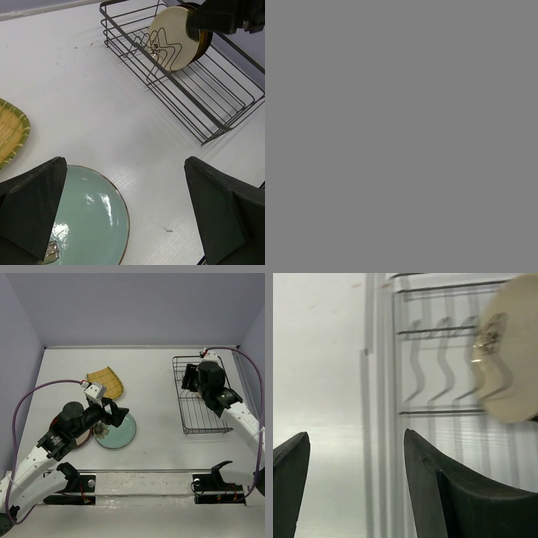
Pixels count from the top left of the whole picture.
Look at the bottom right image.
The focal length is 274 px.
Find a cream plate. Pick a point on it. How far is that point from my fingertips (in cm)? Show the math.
Where the fingertips would meet: at (356, 437), depth ≈ 14.9 cm
Cream plate: at (522, 345), depth ≈ 25.9 cm
Forward = object depth − fingertip depth = 25.9 − 14.9 = 11.0 cm
Right of the fingertips ≈ 15.5 cm
Down from the fingertips ≈ -7.4 cm
Distance = √(forward² + right² + down²) = √(11.0² + 15.5² + (-7.4)²) = 20.4 cm
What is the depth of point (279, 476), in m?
0.10
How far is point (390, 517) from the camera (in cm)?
34.4
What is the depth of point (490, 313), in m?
0.29
